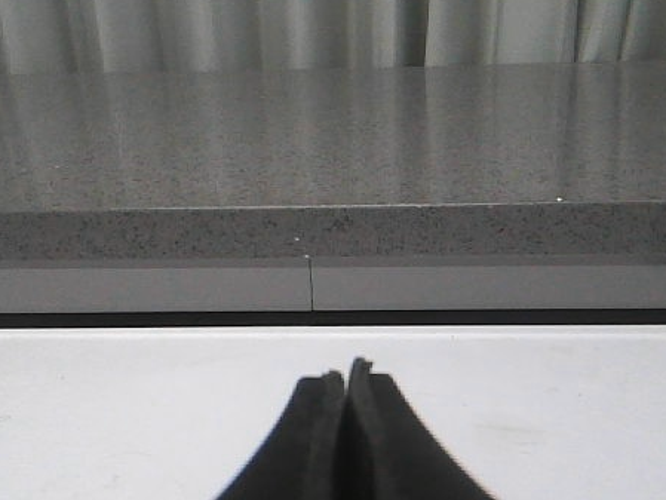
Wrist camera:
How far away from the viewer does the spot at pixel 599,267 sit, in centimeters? about 51.9 centimeters
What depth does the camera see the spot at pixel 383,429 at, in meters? about 0.100 meters
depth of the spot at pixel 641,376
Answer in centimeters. about 46.7 centimeters
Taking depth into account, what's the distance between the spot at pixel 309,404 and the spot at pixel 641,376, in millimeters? about 414 millimeters
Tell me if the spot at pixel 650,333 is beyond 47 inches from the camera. no
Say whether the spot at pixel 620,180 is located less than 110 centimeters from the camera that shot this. yes
